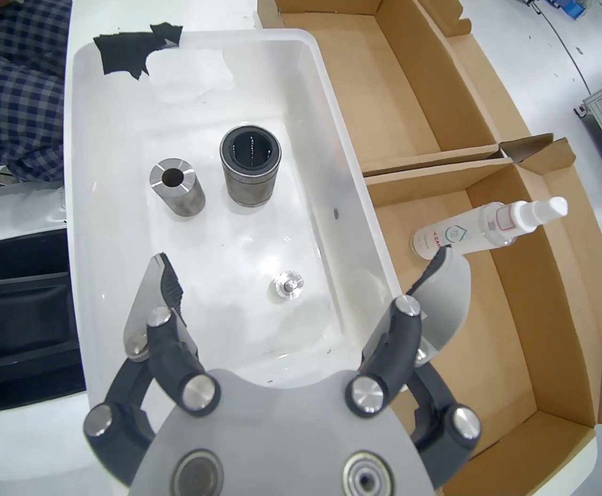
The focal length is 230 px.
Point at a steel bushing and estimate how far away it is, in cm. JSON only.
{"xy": [177, 188], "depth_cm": 19.0}
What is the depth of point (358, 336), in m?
0.23
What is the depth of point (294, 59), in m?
0.19
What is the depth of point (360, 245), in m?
0.18
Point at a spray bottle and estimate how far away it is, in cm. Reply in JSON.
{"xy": [484, 225], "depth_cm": 17.8}
